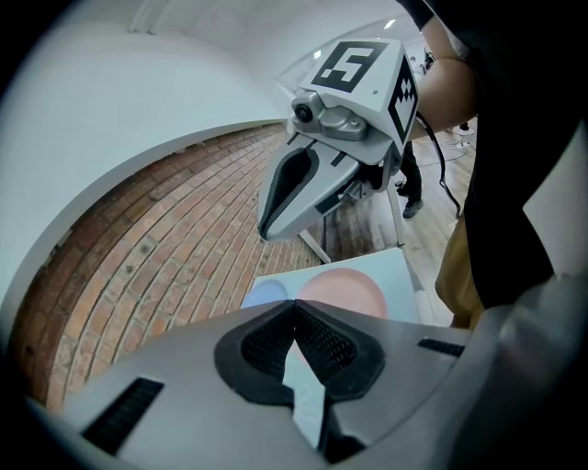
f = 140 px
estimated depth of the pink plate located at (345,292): 34 centimetres
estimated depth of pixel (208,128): 54 centimetres
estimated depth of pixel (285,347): 9 centimetres
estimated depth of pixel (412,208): 114 centimetres
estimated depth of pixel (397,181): 150 centimetres
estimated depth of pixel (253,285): 66 centimetres
